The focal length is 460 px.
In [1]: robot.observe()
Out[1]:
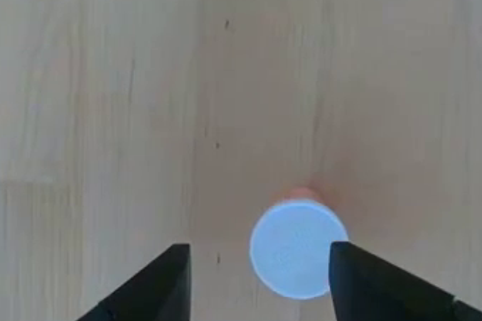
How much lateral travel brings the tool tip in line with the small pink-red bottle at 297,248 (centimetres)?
1.0 cm to the right

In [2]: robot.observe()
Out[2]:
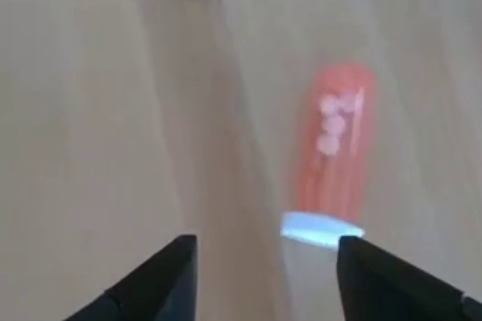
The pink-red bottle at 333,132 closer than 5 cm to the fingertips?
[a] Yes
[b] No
b

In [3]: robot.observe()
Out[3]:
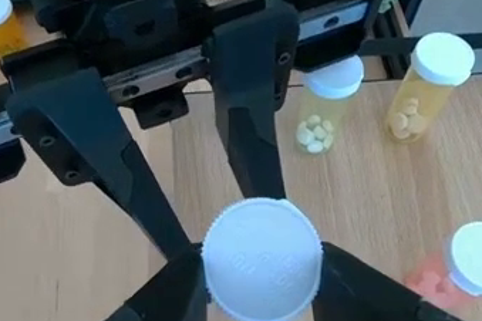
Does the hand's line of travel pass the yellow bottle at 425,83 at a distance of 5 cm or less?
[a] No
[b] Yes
a

